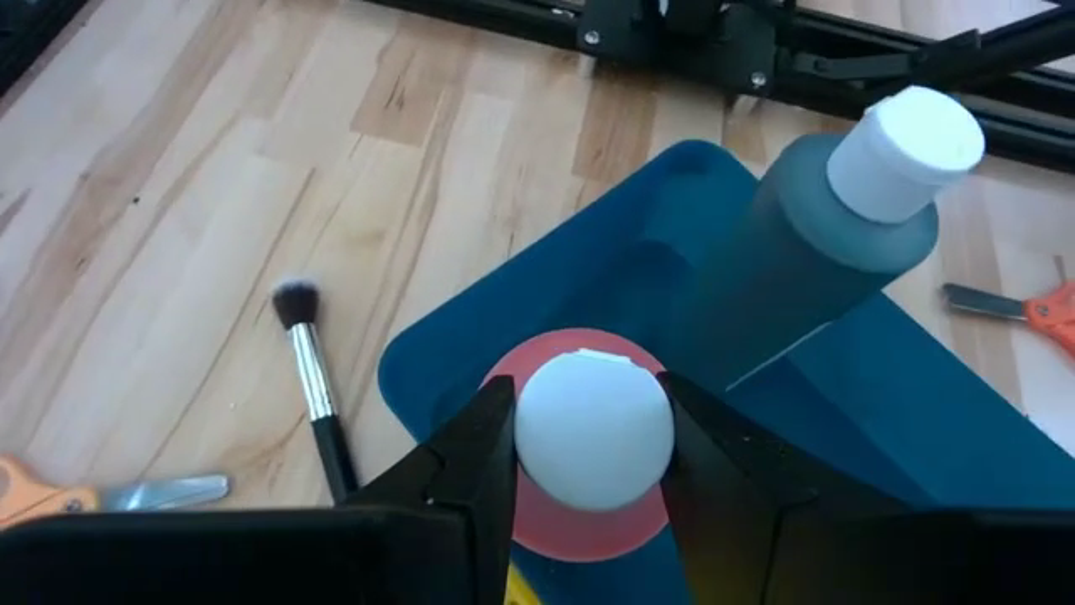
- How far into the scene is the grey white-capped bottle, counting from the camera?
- 14.6 cm.
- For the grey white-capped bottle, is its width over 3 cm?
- Yes.
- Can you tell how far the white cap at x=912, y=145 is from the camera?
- 12.9 cm.
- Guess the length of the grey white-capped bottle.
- 12.0 cm.
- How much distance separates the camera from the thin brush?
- 25.2 cm.
